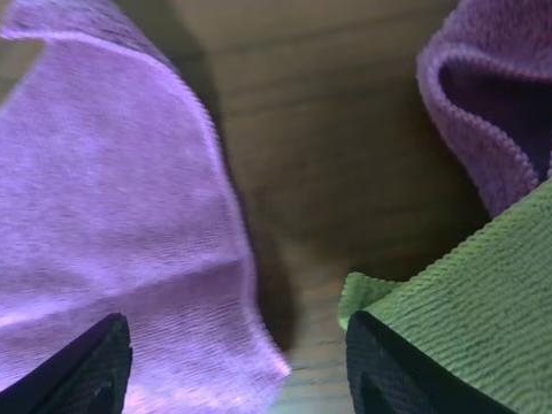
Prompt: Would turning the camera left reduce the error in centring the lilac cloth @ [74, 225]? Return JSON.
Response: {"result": "yes"}

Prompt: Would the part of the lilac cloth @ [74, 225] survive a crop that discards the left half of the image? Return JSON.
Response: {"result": "no"}

